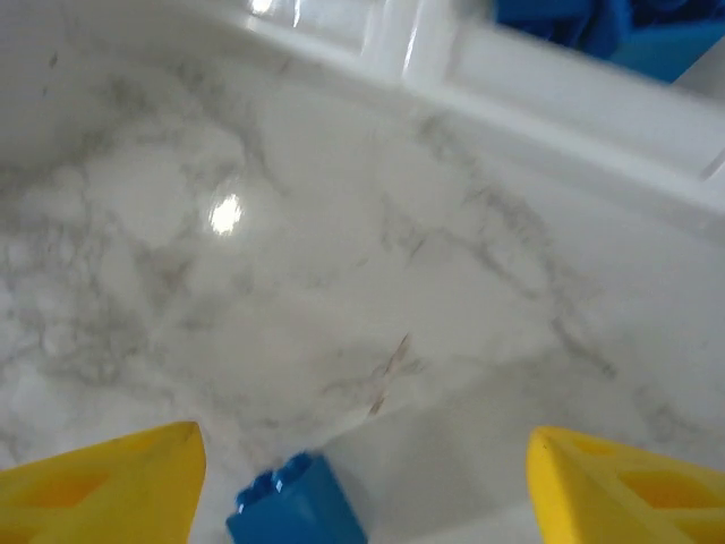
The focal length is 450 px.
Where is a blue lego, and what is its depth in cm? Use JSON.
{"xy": [557, 22], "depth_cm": 16.0}
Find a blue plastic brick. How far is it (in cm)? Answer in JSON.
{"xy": [655, 39], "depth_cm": 13.8}
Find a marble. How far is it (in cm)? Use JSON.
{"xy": [261, 248], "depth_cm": 19.3}
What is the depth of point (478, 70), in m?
0.143
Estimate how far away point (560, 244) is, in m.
0.176
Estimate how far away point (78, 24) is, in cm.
22.0
